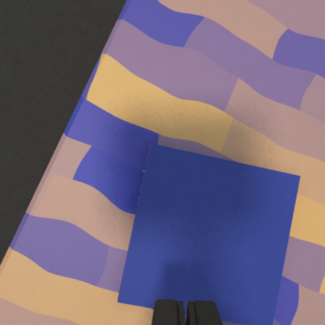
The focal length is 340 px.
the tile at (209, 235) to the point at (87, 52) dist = 0.726 m
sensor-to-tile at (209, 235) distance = 0.134 m
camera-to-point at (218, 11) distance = 0.140 m
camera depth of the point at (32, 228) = 0.128 m
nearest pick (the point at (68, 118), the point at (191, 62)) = the point at (191, 62)
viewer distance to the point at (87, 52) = 0.777 m
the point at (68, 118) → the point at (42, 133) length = 0.067 m
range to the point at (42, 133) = 0.759 m
